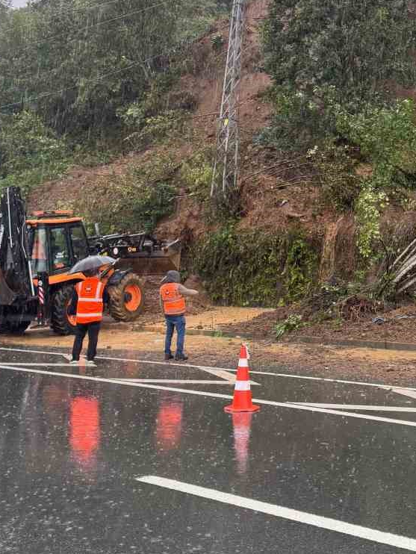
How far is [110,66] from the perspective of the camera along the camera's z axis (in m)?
37.6

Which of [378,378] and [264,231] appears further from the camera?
[264,231]

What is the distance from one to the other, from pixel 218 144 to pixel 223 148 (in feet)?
2.29

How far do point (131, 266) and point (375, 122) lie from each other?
320 inches

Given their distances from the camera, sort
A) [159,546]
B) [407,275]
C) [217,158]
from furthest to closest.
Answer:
[217,158] > [407,275] > [159,546]

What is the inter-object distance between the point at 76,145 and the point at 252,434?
111 feet

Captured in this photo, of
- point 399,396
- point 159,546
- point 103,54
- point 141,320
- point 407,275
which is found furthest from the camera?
point 103,54

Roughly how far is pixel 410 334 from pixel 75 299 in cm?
629

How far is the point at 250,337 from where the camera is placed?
16221 mm

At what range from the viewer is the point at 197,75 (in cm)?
3816

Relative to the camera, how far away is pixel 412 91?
85.6ft

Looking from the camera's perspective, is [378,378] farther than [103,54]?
No

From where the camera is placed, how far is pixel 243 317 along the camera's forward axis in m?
19.2

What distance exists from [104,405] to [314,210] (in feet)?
44.9

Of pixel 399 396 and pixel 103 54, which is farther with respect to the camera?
pixel 103 54

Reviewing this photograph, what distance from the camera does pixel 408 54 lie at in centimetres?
2383

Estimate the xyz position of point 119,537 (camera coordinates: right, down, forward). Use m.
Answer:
(-0.52, 1.58, 4.88)

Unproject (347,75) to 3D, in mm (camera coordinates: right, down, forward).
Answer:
(4292, -6233, 22458)

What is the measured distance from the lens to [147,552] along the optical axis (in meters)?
4.63

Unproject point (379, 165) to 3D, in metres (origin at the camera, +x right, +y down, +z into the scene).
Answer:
(3.72, -2.43, 15.98)

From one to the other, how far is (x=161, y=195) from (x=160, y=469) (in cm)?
2098

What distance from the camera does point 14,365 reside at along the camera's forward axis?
12973 millimetres

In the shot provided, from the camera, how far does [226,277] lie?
72.9ft
